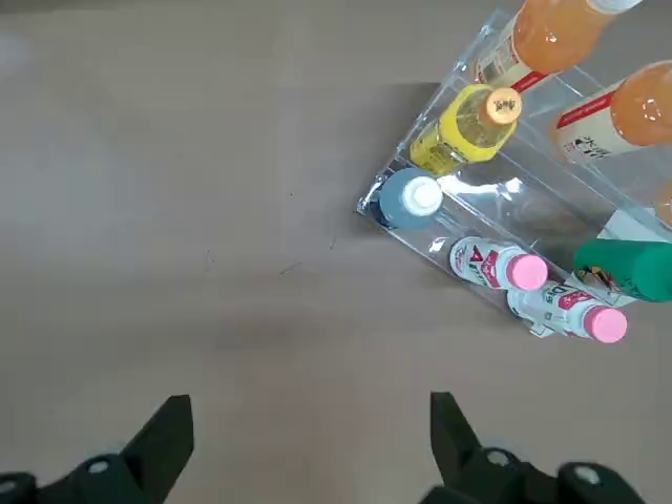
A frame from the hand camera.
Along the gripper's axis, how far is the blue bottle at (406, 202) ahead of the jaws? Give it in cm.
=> It's 26.3 centimeters.
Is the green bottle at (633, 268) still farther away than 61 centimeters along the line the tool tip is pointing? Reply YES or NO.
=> NO
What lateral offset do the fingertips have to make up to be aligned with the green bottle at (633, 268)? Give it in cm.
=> It's 32.5 centimeters right.
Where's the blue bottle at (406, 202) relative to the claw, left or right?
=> I'm going with right.
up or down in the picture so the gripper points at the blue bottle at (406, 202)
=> Needs to go up.
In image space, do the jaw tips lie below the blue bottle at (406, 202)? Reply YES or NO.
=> YES.
